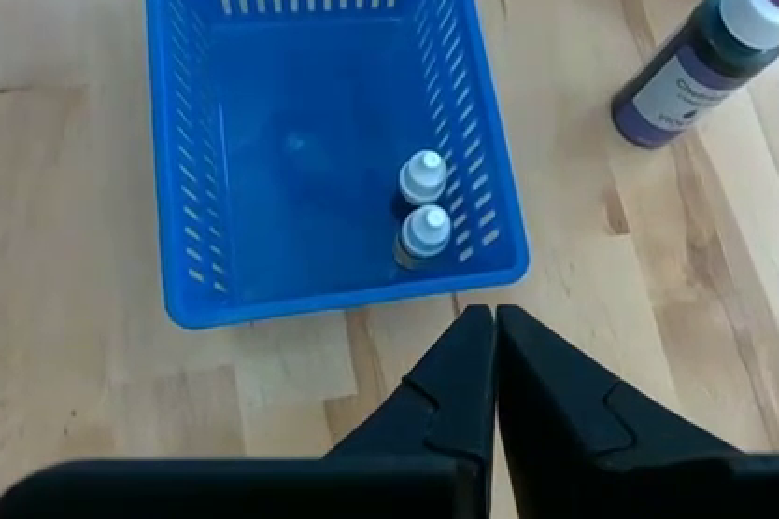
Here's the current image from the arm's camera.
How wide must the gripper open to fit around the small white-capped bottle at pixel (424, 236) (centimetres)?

1.8 centimetres.

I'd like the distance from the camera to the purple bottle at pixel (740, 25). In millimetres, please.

208 millimetres.

